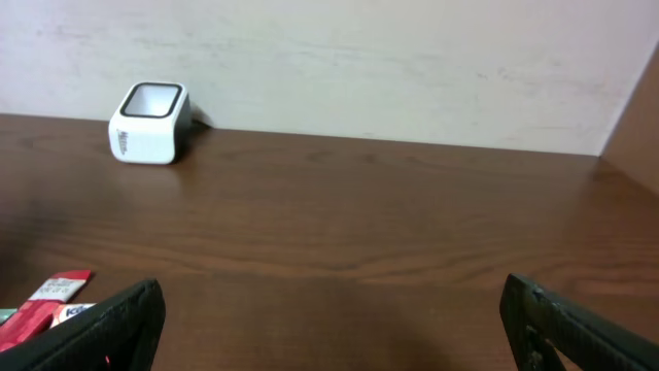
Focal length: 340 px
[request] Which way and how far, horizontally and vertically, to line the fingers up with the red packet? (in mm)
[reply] left: 222 millimeters / down: 125 millimeters
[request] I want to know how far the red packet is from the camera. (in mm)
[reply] 247 millimeters
